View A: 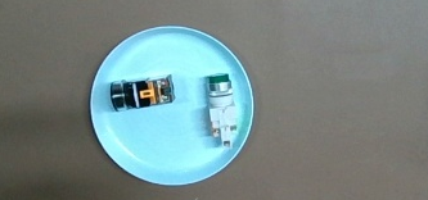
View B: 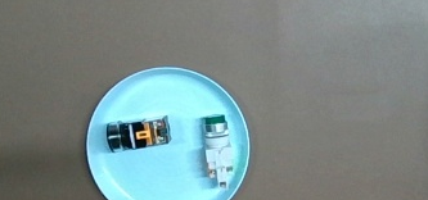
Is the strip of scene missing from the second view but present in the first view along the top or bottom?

bottom

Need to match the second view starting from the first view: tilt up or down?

up

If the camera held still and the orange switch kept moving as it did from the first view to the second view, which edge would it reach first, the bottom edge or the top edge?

the bottom edge

